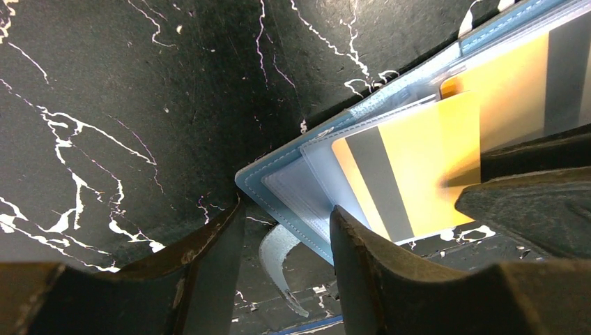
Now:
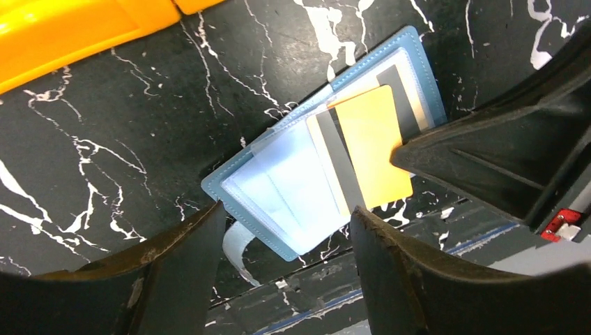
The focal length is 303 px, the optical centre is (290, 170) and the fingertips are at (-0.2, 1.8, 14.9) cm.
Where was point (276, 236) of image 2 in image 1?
[326, 242]
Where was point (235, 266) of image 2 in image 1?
[270, 274]
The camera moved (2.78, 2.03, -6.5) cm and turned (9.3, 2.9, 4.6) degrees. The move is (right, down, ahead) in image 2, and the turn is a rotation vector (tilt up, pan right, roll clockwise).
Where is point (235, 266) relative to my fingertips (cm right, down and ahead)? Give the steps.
Same point in image 1: (270, 274)
Lens distortion: small
Corrected for the turn = (270, 274) rotated by (-9.3, -2.9, -4.6) degrees = (264, 335)
Shift in y = 335 - 266 = 69 px
Pixels from centre = 335 - 170 = 165 px
Depth = (focal length × move down - pixels from centre × move ahead) / shift = (303 × 2.03 - 165 × (-6.5)) / 69 = (615.09 - (-1072.5)) / 69 = 1687.59 / 69 = 24.5 cm
Right of the camera = (x - centre x) × depth / focal length = (235 - 290) × 24.5 / 303 = -4.4 cm
Down from the camera = (y - centre y) × depth / focal length = (266 - 170) × 24.5 / 303 = 7.8 cm
Offset = (right, down, depth) - fingertips = (-4.4, 7.8, 24.5) - (-0.2, 1.8, 14.9) = (-4.2, 6.0, 9.6) cm
Would the fingertips close on that exact spot? no
